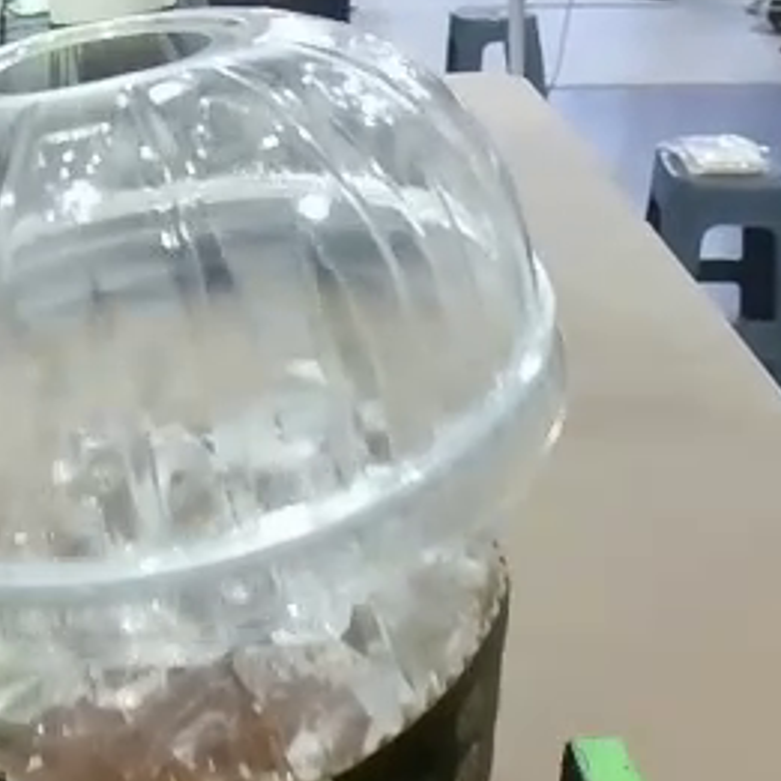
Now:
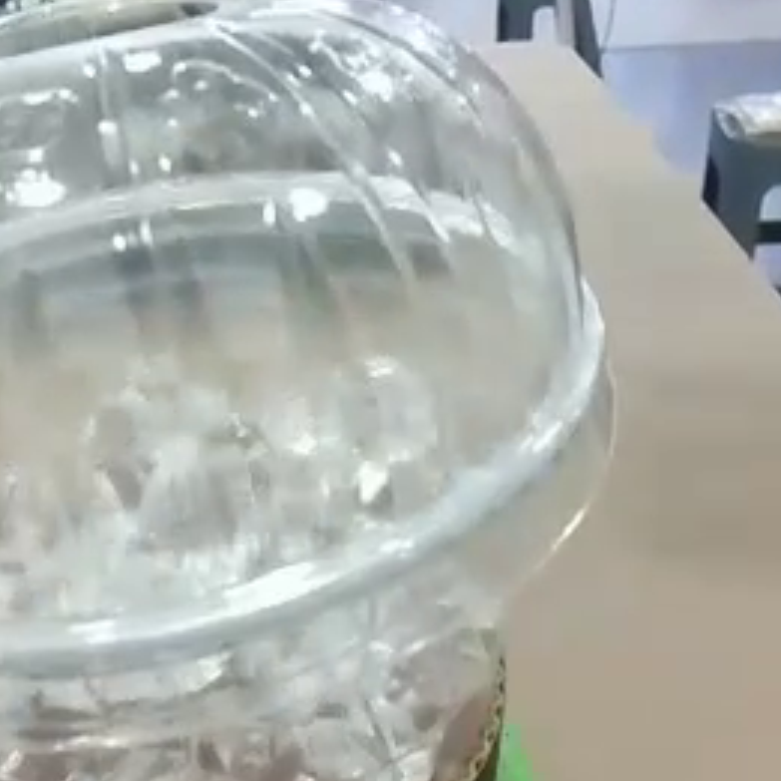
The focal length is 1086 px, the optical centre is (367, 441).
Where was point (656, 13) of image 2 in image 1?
[605, 52]
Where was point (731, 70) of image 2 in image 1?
[677, 110]
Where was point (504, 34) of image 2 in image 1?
[453, 66]
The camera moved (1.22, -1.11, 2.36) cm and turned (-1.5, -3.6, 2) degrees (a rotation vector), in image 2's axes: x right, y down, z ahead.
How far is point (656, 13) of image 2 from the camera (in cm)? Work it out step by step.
Match in image 1: (605, 52)
Lens distortion: too large to triangulate
Depth by eye ≈ 428.4 cm
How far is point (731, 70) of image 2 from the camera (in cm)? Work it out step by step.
Match in image 1: (677, 110)
Lens distortion: too large to triangulate
Depth by eye ≈ 352.9 cm
